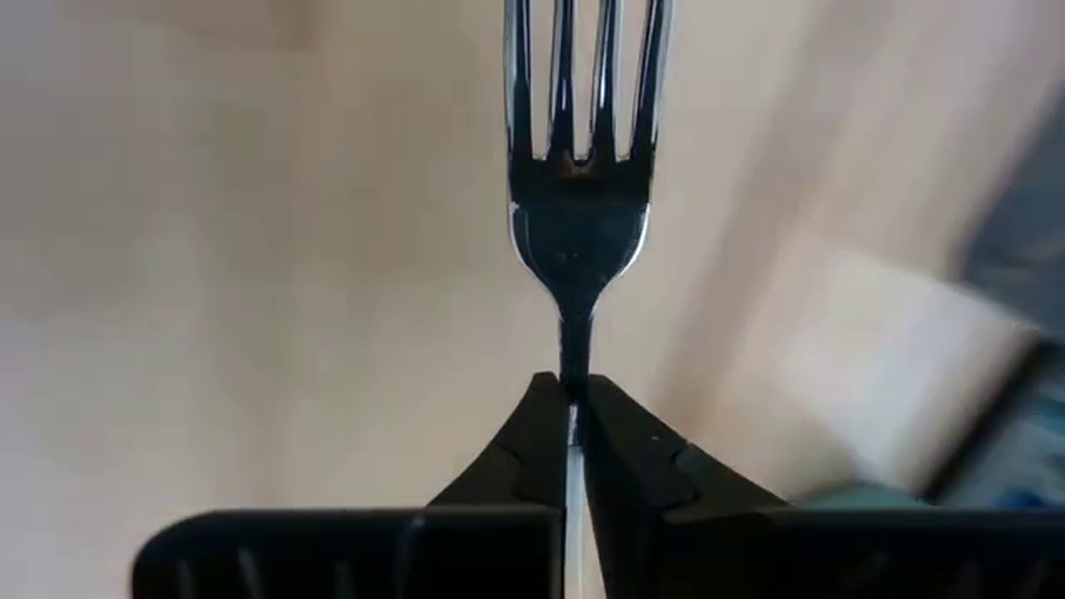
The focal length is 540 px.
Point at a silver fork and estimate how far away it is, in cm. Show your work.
Location: (578, 190)
Edges: (511, 212), (646, 212)
Size in the image = 646 - 511 = 135 px
Physical size ≈ 2.3 cm
Distance = focal length × physical size / size in the image = 540 × 2.3 / 135 = 9.2 cm
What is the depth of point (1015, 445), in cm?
31.7
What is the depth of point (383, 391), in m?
0.128
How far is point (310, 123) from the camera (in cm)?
9.3
